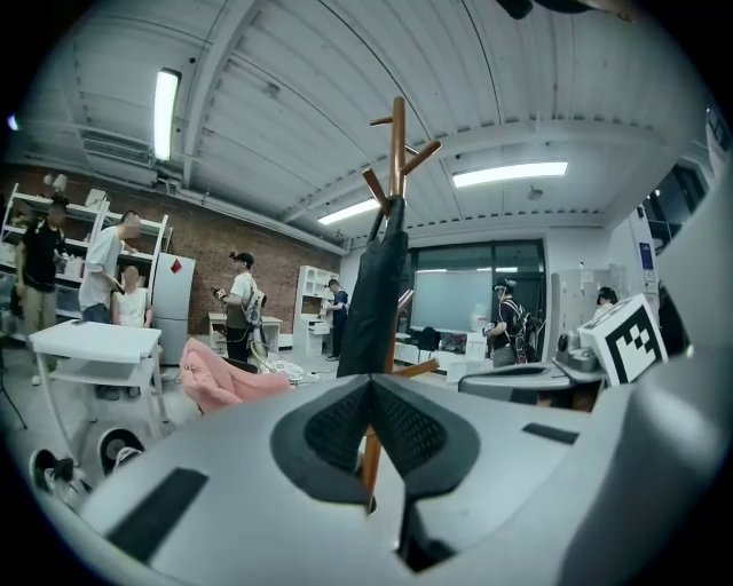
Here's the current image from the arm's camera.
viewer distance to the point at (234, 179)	1.83 metres.
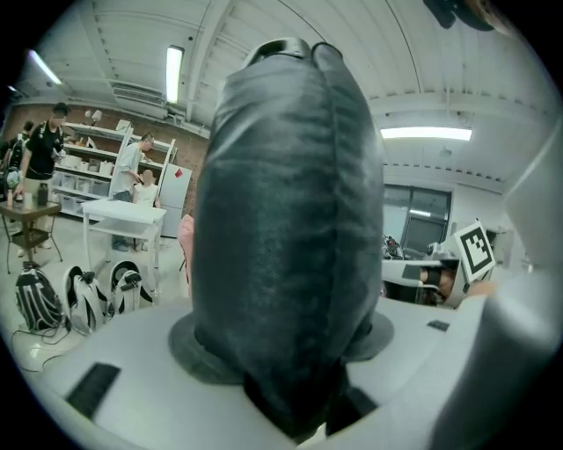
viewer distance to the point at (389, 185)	2.55 metres.
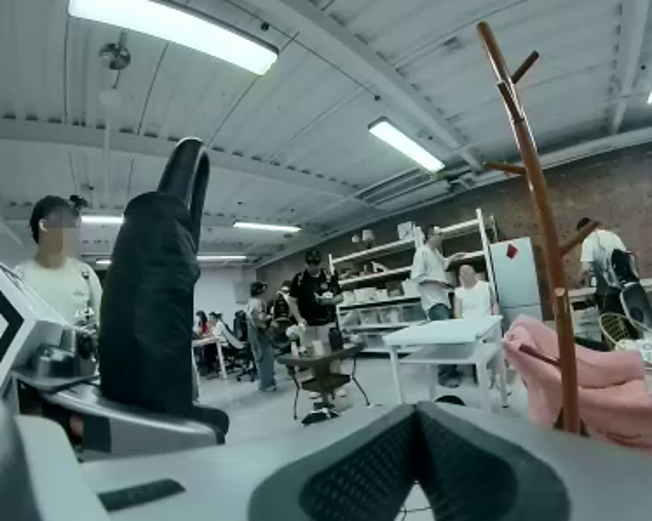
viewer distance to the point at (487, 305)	2.21 metres.
